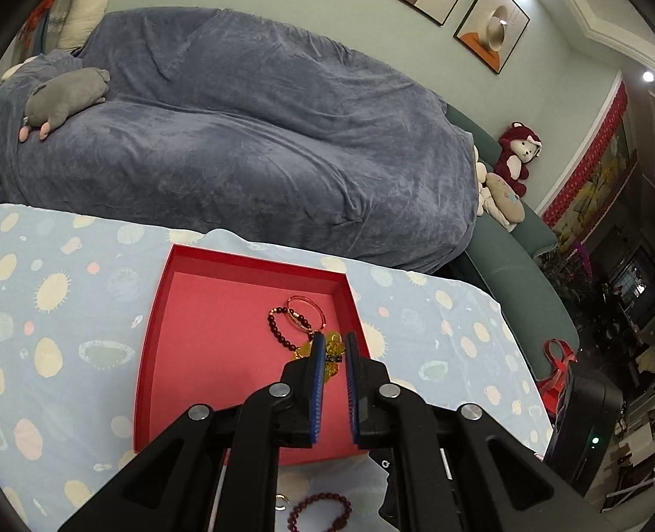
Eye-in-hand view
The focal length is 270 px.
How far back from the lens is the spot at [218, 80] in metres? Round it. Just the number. 0.83
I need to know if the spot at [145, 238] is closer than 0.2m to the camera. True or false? False.
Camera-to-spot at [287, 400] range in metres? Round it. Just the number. 0.07
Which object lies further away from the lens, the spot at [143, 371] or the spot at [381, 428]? spot at [143, 371]
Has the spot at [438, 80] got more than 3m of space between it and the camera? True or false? False.
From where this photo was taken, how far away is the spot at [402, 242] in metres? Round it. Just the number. 1.03
